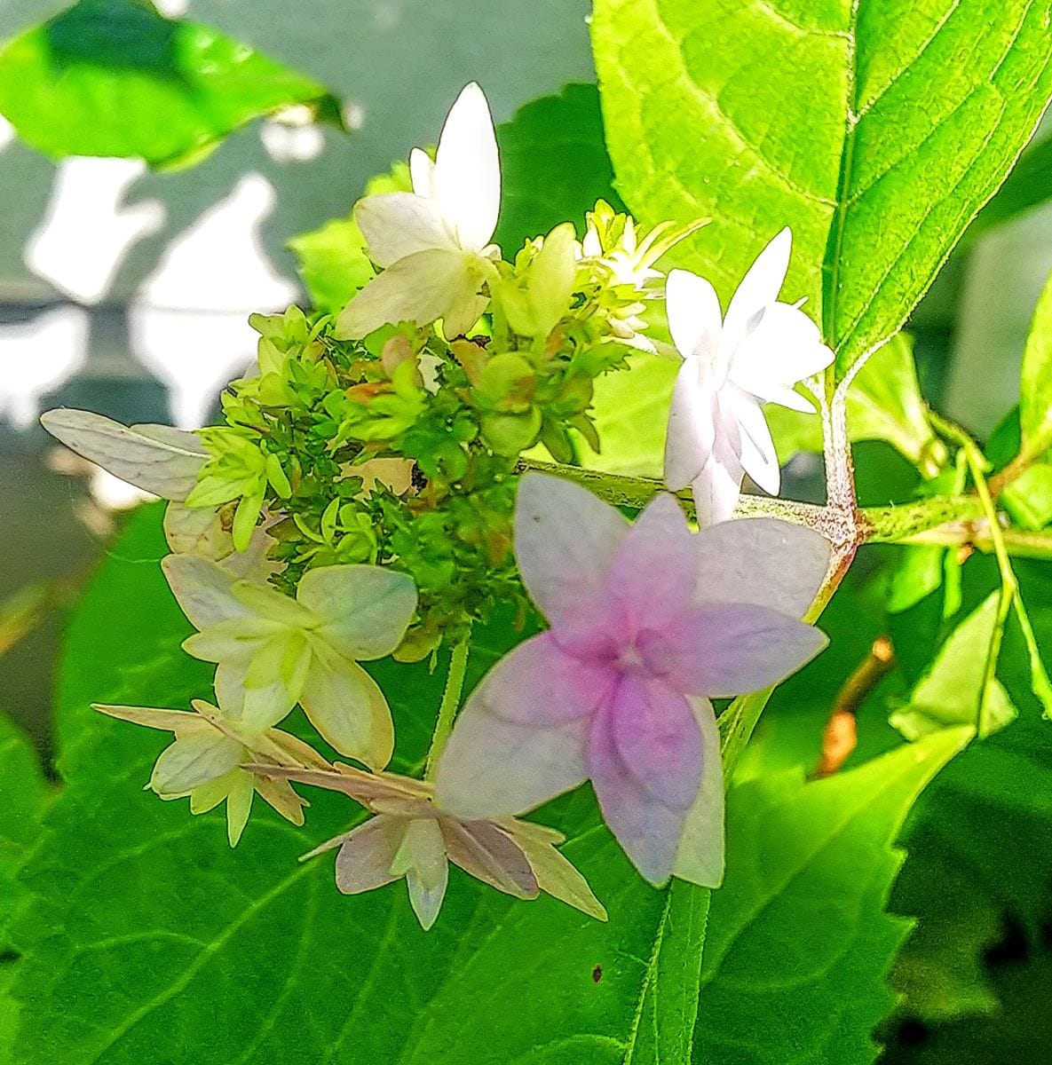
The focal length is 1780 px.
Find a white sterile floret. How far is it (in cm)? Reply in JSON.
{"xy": [735, 380], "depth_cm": 17.0}
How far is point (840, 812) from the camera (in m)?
0.233
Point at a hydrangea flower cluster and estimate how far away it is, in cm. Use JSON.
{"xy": [464, 532], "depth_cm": 16.0}
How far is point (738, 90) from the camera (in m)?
0.197
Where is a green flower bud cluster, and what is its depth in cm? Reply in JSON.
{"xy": [425, 425], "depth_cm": 16.0}
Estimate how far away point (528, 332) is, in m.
0.161
